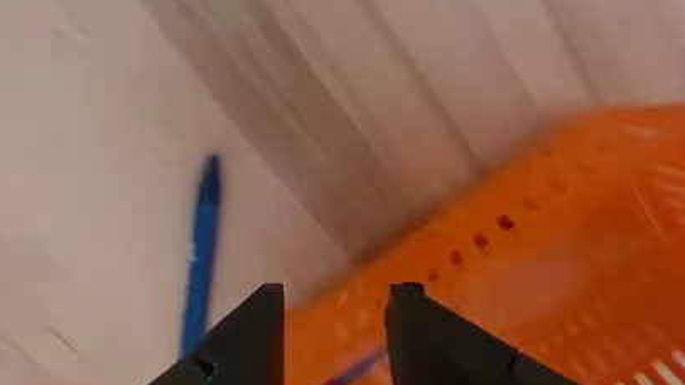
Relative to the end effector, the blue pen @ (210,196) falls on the left.
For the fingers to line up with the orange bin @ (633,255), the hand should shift 99 millimetres right.
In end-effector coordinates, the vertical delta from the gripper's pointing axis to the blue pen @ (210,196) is 1 millimetre up.
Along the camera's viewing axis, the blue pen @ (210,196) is 168 millimetres out.
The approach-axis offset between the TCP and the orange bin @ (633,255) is 61 millimetres.
